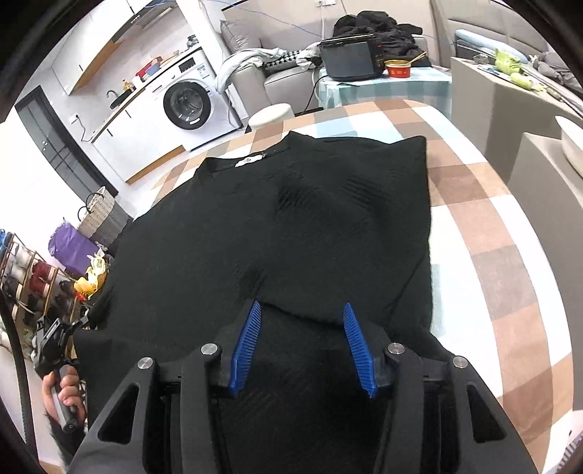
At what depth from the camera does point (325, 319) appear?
0.522 ft

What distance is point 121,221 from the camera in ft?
3.782

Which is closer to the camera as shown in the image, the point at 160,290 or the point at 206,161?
the point at 160,290

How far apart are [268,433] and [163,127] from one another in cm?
245.3

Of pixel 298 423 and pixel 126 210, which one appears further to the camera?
pixel 126 210

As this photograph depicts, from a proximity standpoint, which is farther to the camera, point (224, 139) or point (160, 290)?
point (224, 139)

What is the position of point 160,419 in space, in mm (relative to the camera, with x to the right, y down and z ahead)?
(-48, 57, 48)

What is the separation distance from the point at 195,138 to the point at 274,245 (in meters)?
2.099

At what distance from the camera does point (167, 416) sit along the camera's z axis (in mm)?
54

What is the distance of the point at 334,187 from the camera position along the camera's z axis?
235 millimetres

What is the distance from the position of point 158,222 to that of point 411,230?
0.407 meters

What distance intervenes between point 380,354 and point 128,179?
10.593ft

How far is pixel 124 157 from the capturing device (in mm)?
1844

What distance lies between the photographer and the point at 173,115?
1.473 m

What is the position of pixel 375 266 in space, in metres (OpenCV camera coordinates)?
(0.058, 0.011, 0.169)

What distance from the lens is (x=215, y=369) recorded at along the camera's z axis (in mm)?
68

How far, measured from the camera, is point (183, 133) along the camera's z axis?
168.1 cm

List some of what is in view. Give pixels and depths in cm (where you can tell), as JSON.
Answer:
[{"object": "black knitted garment", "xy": [292, 219], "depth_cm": 23.1}, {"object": "black appliance", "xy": [350, 58]}, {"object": "checked cloth", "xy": [492, 255], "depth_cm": 14.4}, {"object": "washing machine", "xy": [190, 98], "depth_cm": 142.0}]
